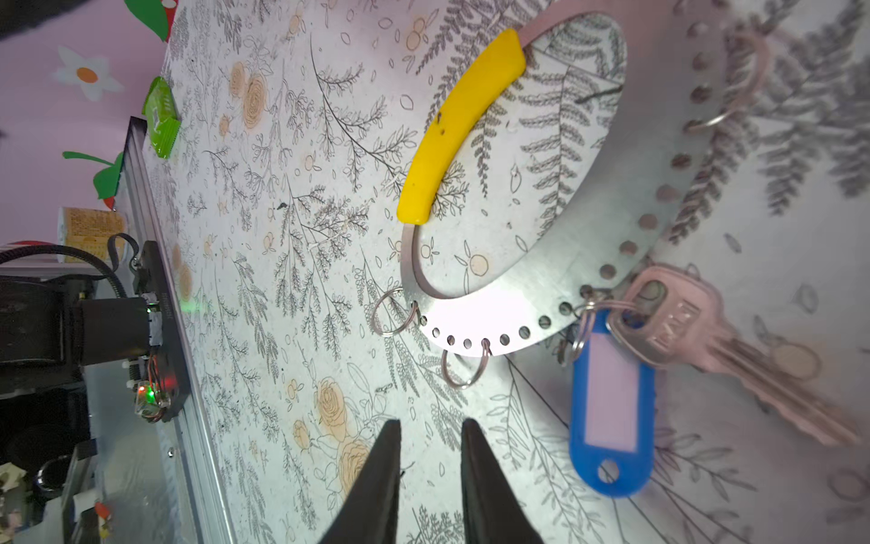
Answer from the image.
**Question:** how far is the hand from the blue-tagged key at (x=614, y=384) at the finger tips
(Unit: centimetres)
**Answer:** 5.9

